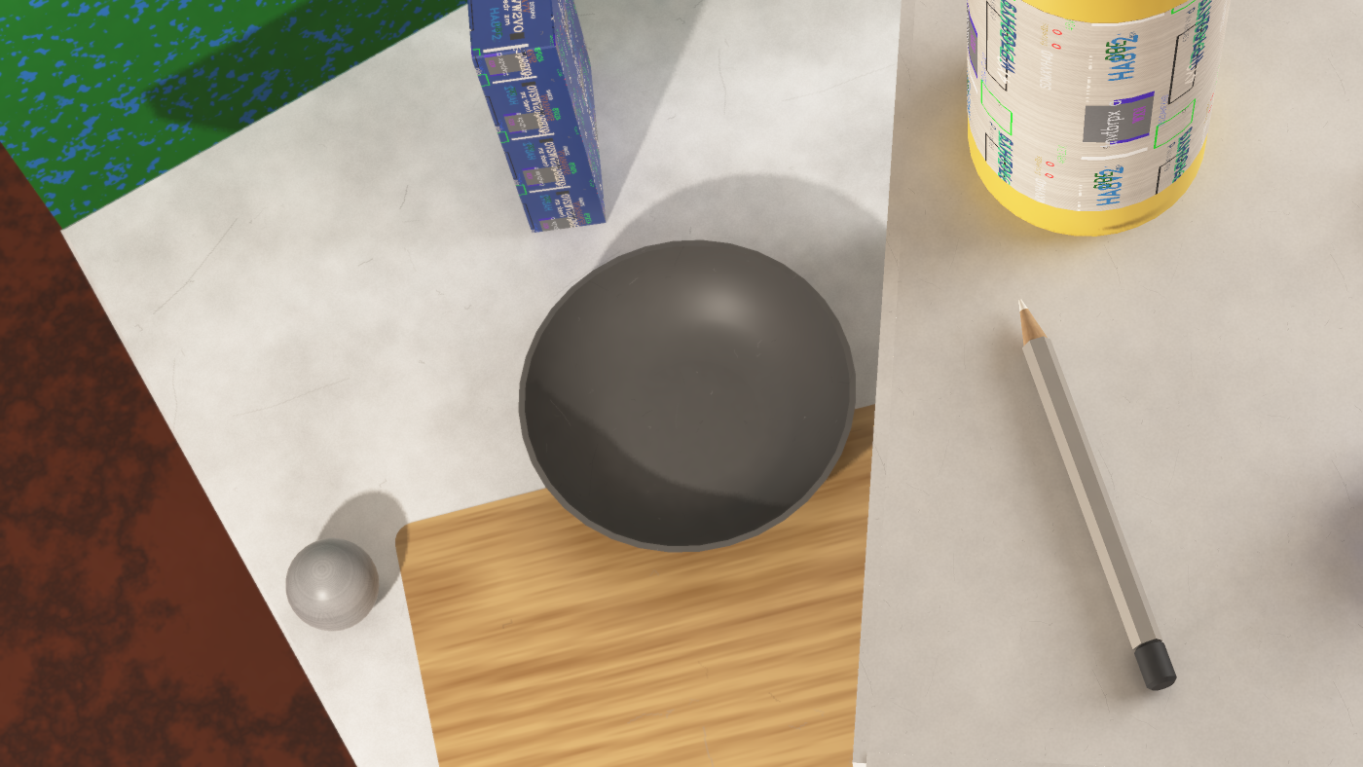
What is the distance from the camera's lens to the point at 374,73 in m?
1.364

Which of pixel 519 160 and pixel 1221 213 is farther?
pixel 519 160

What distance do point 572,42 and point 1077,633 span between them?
651 mm

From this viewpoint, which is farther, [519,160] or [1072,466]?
[519,160]

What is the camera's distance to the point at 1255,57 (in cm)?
72.5

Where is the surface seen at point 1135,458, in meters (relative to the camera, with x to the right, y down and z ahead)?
(0.118, 0.020, 0.682)

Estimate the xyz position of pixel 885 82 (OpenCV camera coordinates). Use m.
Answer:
(0.103, -0.153, 1.331)

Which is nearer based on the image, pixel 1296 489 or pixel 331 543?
pixel 1296 489

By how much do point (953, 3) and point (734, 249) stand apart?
1.704 ft

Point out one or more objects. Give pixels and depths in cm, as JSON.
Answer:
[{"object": "box", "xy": [541, 106], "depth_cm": 120.3}, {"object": "bowl", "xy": [686, 396], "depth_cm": 126.8}]

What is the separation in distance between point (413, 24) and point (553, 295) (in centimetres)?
34.9

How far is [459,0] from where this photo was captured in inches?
62.75

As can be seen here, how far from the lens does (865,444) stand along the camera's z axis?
1.254 m

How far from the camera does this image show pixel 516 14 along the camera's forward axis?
1165mm

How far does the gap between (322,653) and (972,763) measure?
0.635m

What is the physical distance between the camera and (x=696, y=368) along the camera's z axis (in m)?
1.274

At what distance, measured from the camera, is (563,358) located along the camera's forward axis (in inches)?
49.70

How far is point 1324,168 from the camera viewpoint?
27.91 inches
